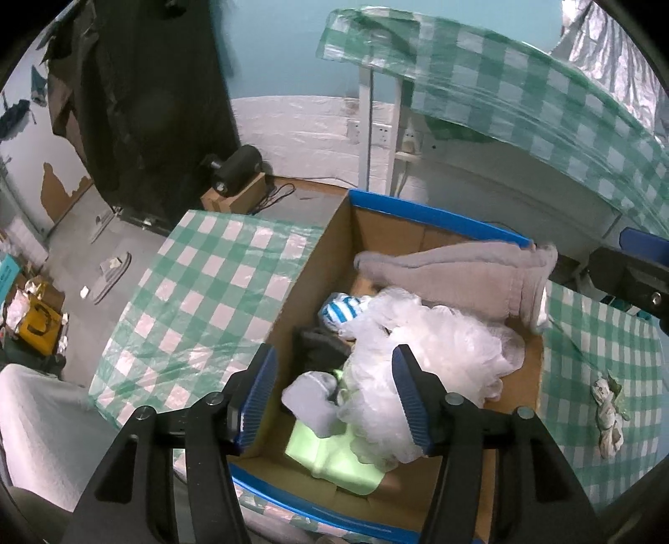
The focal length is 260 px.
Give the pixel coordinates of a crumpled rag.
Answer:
(608, 408)

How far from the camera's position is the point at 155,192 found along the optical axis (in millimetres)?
672

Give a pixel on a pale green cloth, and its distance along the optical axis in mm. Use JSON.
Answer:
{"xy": [335, 456], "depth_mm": 217}

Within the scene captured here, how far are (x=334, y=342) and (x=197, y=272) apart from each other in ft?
0.859

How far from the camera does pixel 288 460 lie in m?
0.219

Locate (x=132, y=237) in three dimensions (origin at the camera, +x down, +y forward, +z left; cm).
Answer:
(-21.7, 96.4, 98.9)

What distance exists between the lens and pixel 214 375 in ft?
0.936

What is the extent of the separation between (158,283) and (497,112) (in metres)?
0.576

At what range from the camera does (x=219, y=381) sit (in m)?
0.282

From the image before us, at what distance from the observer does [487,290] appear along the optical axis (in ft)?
0.532

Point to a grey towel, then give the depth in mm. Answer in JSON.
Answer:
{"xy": [456, 272], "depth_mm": 183}

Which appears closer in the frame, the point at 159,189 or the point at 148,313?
the point at 148,313

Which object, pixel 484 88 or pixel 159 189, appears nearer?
pixel 484 88

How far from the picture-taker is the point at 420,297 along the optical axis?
204 millimetres

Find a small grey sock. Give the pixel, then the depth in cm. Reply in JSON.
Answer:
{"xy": [312, 398], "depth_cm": 19.6}

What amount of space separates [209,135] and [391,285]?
94.5 cm

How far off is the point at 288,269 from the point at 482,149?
2.310 feet

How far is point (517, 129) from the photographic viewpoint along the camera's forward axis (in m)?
0.245

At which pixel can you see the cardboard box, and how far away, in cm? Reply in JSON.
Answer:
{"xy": [305, 268], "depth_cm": 22.6}

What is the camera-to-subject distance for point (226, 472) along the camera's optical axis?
0.149ft

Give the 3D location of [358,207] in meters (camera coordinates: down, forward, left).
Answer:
(-0.087, 0.293, -0.029)

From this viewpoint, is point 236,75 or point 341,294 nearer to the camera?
point 341,294

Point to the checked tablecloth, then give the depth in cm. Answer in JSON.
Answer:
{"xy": [201, 289], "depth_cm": 35.3}
